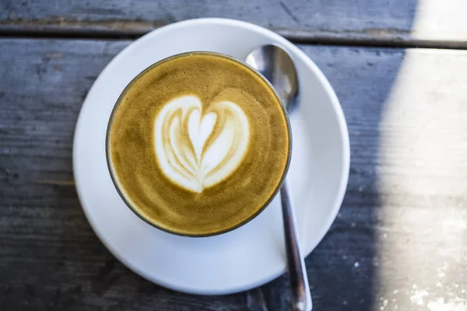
The photo places the spot at pixel 452,84 at a depth of 13.9 in.
The photo places the spoon bowl at 276,71 at a depth of 13.3 in.
Seen from the camera, the white saucer at 248,240 lies at a depth of 12.8 in.
The camera is separated from the saucer rim at 336,111 by 12.8 in.
The glass rim at 116,178 lies at roughly 12.0 in from the camera.
